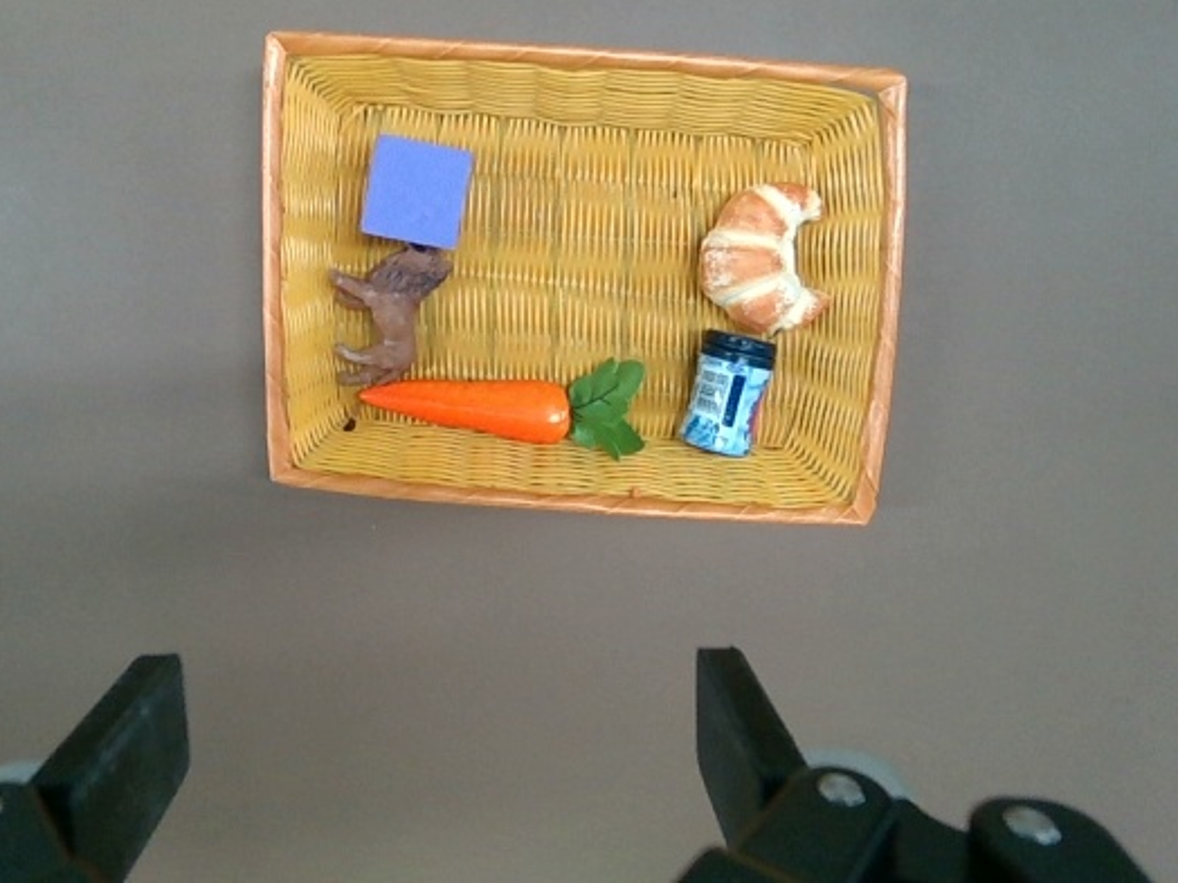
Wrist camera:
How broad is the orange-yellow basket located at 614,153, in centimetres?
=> 39.8 centimetres
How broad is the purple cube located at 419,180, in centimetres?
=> 5.9 centimetres
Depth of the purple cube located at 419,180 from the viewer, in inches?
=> 21.0 inches
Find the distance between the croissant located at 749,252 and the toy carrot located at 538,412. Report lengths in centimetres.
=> 17.2 centimetres
